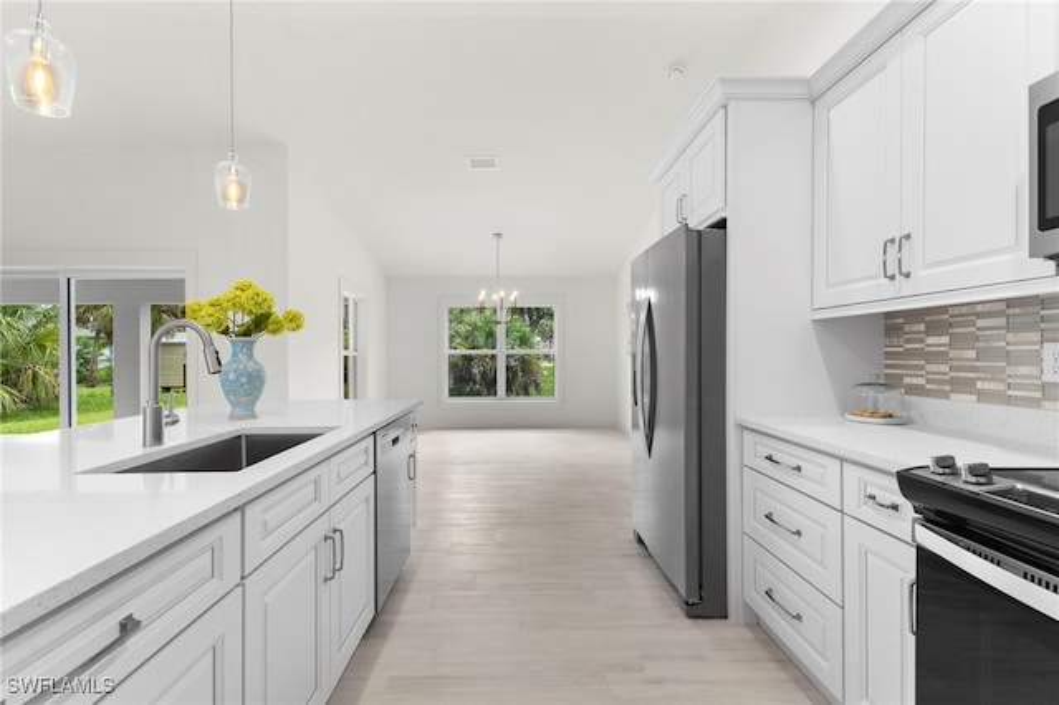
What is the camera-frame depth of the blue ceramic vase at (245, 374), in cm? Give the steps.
Edges: (240, 337), (240, 420)
True size across the line of sight ≈ 34.2 cm
Size in the image = 420 - 337 = 83 px
Focal length ≈ 550 px
Depth = focal length * true size / size in the image = 550 * 34.2 / 83 = 226.6 cm
